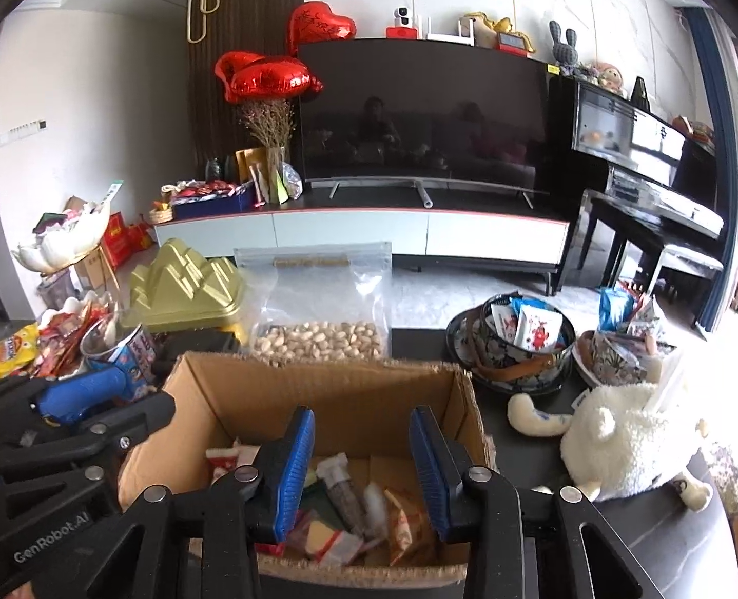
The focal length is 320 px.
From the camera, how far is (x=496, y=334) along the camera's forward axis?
38.7 centimetres

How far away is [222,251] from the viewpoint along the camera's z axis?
134.0 cm

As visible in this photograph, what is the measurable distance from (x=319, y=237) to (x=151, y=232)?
187.1 centimetres

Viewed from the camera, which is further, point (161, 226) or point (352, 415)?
point (161, 226)

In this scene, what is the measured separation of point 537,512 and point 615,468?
0.280m

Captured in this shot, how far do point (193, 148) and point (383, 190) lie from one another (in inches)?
42.79

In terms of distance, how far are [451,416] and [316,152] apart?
1.433m

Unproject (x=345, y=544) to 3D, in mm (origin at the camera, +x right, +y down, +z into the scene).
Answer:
(-20, 209, 212)

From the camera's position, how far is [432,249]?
132.3 centimetres

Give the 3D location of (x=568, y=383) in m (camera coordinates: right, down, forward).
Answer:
(0.303, 0.119, 0.397)

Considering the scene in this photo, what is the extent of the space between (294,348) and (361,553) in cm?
29.4

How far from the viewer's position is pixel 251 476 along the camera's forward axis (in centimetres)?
7.2

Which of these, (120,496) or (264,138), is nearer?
(120,496)

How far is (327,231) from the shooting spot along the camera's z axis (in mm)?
1291

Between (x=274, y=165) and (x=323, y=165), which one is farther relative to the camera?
(x=323, y=165)

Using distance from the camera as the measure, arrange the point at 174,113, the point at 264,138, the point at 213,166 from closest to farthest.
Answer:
the point at 264,138, the point at 213,166, the point at 174,113

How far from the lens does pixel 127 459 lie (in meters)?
0.146

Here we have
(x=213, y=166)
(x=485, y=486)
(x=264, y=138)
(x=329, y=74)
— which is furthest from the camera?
(x=213, y=166)

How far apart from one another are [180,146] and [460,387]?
3682mm

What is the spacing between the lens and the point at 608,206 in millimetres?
1382

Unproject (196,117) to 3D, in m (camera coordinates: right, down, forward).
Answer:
(-0.917, -1.017, 1.321)

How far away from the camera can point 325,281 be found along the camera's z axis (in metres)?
0.396

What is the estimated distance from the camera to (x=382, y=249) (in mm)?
375
